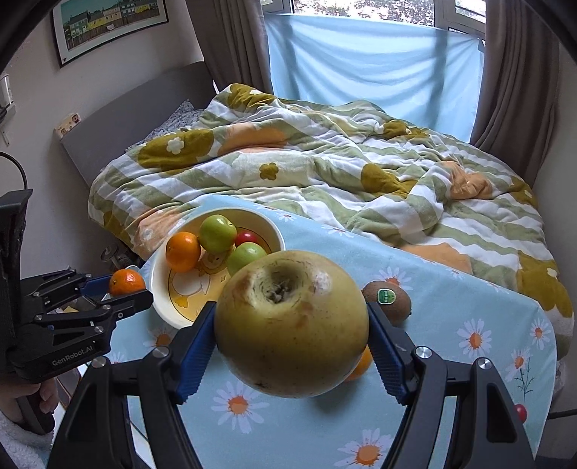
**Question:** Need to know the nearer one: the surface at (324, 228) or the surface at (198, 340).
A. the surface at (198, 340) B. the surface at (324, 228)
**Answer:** A. the surface at (198, 340)

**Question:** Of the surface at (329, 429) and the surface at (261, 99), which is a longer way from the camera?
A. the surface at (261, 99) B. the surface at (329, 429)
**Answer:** A. the surface at (261, 99)

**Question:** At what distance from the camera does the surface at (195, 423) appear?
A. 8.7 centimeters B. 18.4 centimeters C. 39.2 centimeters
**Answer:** B. 18.4 centimeters

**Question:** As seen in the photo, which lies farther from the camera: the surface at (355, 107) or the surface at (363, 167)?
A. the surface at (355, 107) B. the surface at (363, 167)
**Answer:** A. the surface at (355, 107)

